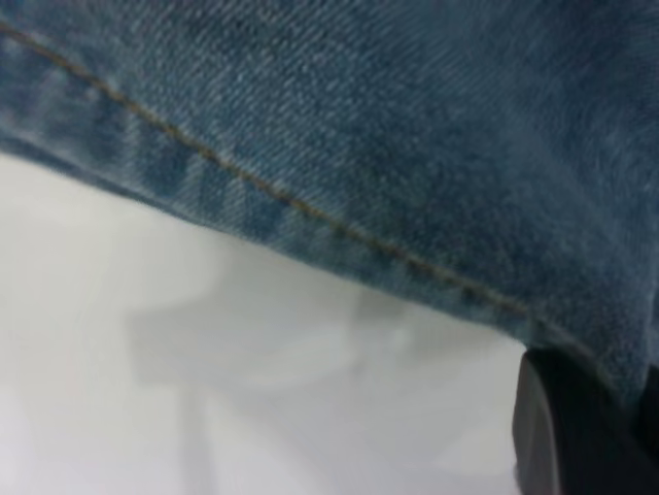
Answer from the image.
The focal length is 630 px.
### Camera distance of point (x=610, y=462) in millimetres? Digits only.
89

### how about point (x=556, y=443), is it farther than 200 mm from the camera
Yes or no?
no

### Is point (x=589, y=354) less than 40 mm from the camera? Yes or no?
no

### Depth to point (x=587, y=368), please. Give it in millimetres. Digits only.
107

